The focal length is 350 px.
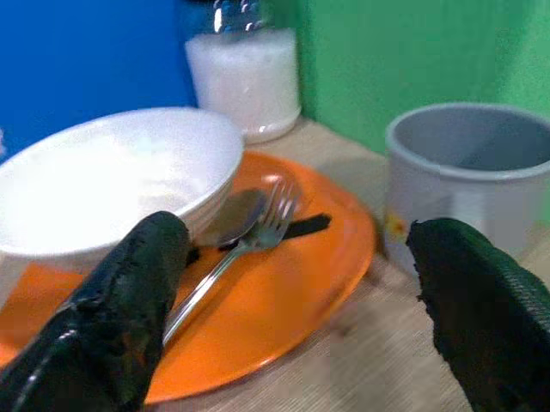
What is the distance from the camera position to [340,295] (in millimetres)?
186

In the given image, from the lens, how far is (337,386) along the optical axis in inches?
6.51

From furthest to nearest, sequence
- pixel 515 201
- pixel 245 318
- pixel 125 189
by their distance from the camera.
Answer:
pixel 125 189 → pixel 245 318 → pixel 515 201

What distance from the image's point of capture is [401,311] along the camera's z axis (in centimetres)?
19.2

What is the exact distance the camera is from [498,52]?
204mm

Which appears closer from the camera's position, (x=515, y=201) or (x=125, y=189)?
(x=515, y=201)

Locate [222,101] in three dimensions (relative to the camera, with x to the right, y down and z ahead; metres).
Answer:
(-0.051, -0.097, 0.332)

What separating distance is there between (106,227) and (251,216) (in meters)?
0.107

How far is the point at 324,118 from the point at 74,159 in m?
0.236

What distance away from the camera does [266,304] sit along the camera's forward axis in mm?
198

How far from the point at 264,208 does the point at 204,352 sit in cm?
11.3

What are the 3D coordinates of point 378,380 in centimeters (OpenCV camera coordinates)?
(4.9, 8.5, 16.5)

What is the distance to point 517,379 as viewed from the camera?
0.200ft

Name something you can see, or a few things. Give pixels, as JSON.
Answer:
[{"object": "spoon", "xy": [230, 217]}]

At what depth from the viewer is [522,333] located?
2.37 inches

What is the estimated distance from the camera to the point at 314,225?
24.5cm

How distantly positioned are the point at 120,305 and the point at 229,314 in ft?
0.453

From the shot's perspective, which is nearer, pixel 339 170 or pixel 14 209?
pixel 14 209
